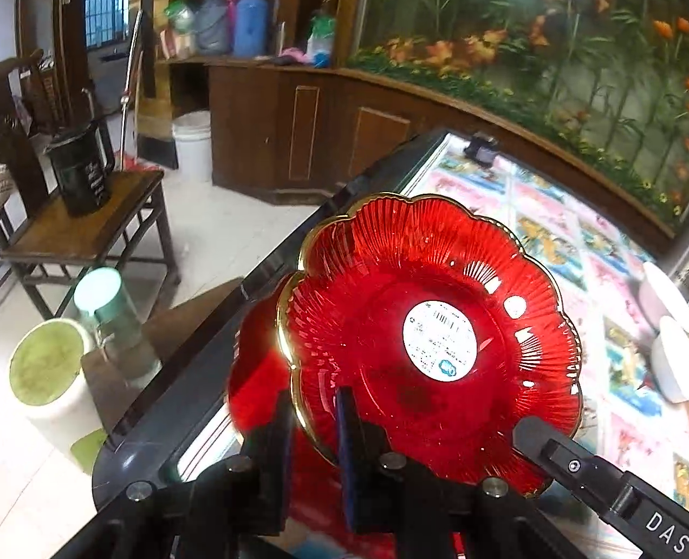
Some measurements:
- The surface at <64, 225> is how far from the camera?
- It's about 633 mm away.
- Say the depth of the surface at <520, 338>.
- I'd say 168 mm.
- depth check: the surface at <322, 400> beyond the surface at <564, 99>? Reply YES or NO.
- NO
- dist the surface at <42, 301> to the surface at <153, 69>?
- It's about 1442 mm.
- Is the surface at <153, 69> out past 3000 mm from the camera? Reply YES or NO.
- NO
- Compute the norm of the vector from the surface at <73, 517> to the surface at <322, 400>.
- It's about 982 mm.
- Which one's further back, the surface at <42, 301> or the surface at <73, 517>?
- That would be the surface at <42, 301>.
